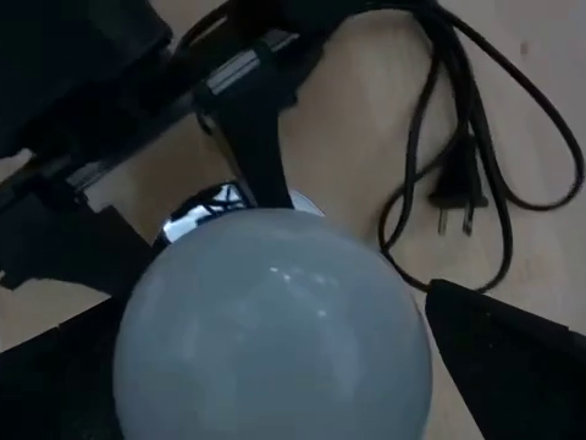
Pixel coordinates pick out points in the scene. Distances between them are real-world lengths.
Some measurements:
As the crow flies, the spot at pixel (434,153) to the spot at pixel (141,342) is 0.189 m.
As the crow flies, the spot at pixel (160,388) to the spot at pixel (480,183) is 0.199 m.
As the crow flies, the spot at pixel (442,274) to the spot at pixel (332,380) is 0.156 m.
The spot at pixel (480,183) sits 0.219 m from the camera.
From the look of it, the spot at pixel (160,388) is 0.069 m from the camera.
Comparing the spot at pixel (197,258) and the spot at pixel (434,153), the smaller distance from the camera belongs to the spot at pixel (197,258).
